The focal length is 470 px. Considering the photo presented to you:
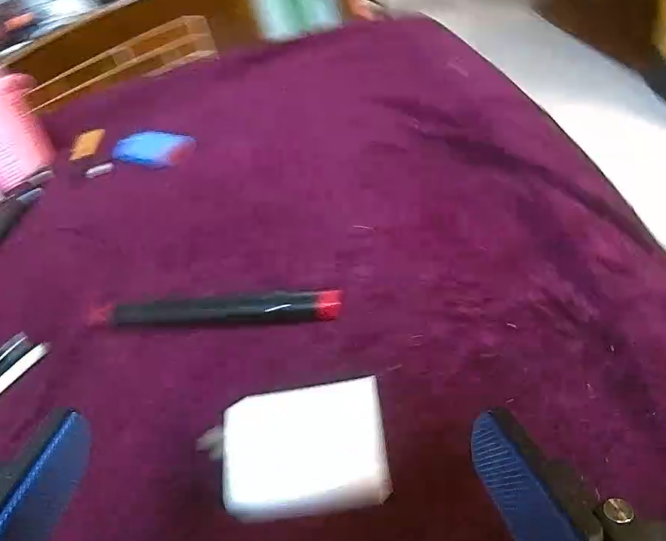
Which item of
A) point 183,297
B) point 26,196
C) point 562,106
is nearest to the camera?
point 183,297

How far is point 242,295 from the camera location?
24.7 cm

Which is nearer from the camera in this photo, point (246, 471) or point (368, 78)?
point (246, 471)

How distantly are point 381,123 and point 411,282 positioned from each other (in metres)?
0.175

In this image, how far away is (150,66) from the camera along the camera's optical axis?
105.1cm

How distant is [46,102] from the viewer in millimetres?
1020

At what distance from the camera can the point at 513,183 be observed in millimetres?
278

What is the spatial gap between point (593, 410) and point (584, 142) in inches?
66.97

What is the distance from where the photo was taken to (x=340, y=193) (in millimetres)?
312

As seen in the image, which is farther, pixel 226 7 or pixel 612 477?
pixel 226 7

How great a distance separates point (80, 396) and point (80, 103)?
53.7cm

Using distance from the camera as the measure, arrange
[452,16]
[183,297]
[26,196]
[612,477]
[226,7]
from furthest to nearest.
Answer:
[452,16], [226,7], [26,196], [183,297], [612,477]

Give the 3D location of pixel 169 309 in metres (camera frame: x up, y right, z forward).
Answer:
(-0.022, -0.092, 0.251)

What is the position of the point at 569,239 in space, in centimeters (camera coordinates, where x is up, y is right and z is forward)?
(1.7, 13.2, 23.3)

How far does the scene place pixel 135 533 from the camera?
0.172 metres

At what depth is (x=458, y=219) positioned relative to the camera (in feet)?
0.892

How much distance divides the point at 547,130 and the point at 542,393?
21.0 centimetres

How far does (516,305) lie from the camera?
0.725 feet

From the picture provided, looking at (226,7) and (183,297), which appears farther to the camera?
(226,7)

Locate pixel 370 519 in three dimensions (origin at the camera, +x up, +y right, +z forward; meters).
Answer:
(-0.098, 0.017, 0.165)

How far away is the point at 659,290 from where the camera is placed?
7.73 inches

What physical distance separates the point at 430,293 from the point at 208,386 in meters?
0.124

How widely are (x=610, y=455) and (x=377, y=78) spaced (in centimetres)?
38.2
